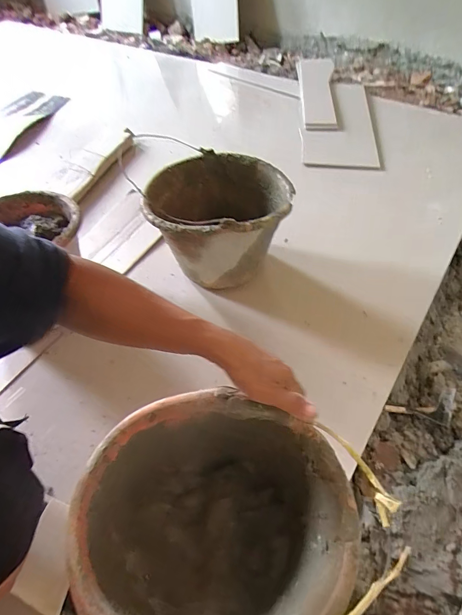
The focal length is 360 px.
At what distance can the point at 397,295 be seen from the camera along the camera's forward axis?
2.512ft

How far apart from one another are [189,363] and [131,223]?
0.466m

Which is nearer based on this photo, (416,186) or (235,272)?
(235,272)

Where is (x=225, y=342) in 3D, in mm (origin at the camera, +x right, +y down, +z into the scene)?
(-6, 38, 389)

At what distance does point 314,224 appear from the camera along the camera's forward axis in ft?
3.529

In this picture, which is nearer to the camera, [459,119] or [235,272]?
[235,272]

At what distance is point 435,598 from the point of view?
18.95 inches

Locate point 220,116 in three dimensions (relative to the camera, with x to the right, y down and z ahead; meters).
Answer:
(-0.054, -1.003, 1.870)

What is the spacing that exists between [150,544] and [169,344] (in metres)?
0.251

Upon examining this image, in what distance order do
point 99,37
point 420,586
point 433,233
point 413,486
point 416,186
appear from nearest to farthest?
1. point 420,586
2. point 413,486
3. point 433,233
4. point 416,186
5. point 99,37

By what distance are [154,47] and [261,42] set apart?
1.991 ft

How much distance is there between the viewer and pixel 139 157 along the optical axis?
50.66 inches

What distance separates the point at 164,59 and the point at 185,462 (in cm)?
219.6

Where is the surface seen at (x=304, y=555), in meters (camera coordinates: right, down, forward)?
(0.086, 0.289, 0.416)

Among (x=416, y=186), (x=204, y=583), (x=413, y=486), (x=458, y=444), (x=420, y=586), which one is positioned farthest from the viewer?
(x=416, y=186)

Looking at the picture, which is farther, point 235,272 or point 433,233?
point 433,233

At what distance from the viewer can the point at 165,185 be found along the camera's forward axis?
753mm

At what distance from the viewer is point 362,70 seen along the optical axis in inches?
67.65

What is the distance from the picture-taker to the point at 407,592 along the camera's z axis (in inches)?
19.51

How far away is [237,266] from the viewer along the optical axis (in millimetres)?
733

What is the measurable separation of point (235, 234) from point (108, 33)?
2383 millimetres

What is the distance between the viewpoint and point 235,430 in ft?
1.631
